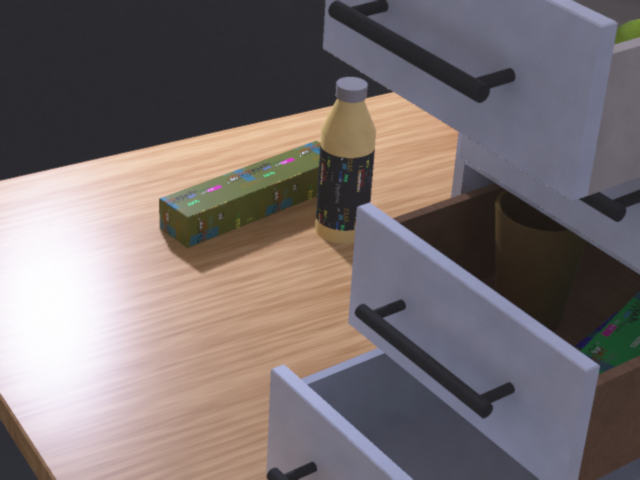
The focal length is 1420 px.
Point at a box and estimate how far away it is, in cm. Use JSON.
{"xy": [241, 196], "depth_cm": 142.1}
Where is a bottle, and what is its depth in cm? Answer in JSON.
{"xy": [345, 162], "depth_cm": 137.5}
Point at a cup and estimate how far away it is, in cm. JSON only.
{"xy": [534, 260], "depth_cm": 103.3}
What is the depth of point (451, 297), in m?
0.962
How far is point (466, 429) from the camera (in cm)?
116.3
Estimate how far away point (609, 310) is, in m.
1.111
